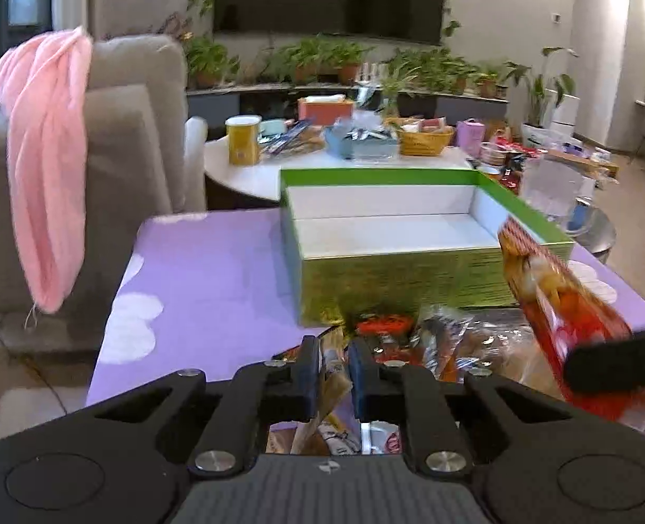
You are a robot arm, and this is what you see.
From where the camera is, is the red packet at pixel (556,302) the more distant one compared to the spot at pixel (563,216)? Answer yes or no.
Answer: No
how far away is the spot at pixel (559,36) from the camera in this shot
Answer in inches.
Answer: 105.6 inches
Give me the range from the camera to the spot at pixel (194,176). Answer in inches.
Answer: 32.3 inches
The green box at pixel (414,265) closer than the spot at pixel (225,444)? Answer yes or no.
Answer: No
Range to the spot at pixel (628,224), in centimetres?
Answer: 205.2 centimetres
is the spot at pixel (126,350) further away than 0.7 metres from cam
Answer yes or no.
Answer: No
